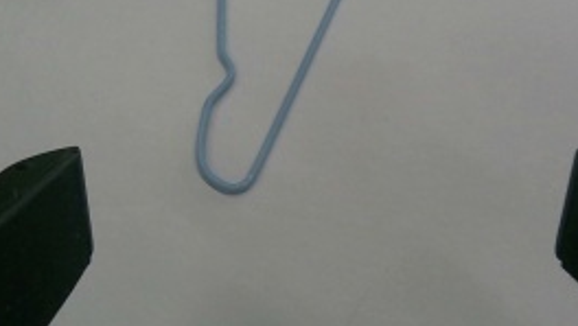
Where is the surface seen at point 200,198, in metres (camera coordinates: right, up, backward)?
(-0.043, -0.017, -0.228)

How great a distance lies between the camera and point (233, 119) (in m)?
0.25

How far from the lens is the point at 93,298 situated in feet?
0.68

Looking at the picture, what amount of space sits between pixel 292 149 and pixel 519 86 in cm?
12.3

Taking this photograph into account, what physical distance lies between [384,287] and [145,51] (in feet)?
0.61

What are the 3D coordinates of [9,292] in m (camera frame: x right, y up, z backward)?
(-0.039, -0.018, -0.065)

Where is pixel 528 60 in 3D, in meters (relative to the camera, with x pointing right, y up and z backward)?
(0.129, 0.056, -0.256)

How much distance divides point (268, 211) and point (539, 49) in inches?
6.80

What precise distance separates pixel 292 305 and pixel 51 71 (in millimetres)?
195

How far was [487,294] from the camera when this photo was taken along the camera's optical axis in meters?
0.20

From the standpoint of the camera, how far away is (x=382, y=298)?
201 millimetres

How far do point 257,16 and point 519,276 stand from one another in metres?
0.20

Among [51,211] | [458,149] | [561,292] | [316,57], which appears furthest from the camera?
[316,57]

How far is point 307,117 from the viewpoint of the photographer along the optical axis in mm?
247

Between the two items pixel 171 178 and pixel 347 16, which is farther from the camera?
pixel 347 16

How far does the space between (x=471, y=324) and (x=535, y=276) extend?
1.37 inches

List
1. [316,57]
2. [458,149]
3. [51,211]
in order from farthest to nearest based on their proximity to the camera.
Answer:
1. [316,57]
2. [458,149]
3. [51,211]

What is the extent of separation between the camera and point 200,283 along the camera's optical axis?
20.8 centimetres

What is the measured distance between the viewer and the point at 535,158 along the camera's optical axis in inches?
8.95

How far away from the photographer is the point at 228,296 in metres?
0.20

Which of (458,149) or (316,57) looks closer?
(458,149)

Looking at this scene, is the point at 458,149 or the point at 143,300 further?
the point at 458,149

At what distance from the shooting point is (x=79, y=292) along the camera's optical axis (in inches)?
8.21
